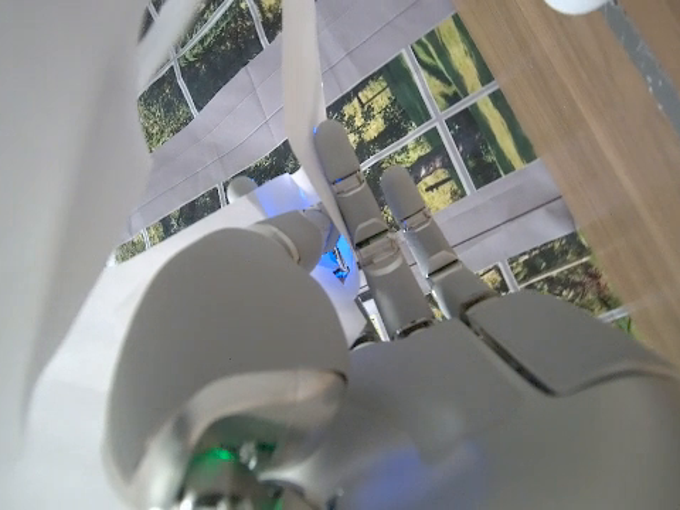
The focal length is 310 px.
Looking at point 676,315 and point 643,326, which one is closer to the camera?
point 676,315

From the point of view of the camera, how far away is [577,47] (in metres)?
0.26

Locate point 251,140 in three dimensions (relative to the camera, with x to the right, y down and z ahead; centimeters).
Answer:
(-17.3, -20.2, 60.4)

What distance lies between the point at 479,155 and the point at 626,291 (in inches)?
9.43

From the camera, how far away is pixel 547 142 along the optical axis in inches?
15.97

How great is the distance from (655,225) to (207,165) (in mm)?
657

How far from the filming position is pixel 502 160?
47.2cm

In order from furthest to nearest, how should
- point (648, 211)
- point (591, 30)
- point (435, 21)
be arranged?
point (435, 21)
point (648, 211)
point (591, 30)

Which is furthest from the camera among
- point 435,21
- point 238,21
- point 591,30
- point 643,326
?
point 238,21

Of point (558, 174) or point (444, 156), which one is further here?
point (444, 156)

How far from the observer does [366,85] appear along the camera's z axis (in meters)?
0.53

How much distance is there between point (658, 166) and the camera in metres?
0.24

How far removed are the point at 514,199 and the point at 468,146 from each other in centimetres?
9.7

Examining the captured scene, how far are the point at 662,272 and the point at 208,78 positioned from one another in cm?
73.1

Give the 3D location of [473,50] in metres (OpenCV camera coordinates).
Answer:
(0.192, -0.272, 0.476)

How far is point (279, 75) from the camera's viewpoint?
574mm

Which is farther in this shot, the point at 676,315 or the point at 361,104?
the point at 361,104

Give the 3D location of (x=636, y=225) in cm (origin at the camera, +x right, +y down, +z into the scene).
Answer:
(27.2, -2.4, 30.8)

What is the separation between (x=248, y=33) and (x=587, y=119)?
1.840ft

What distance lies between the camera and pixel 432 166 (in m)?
0.50

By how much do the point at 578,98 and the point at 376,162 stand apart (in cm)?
27.9

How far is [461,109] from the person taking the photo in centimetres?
48.5

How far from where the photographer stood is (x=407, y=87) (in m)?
0.51
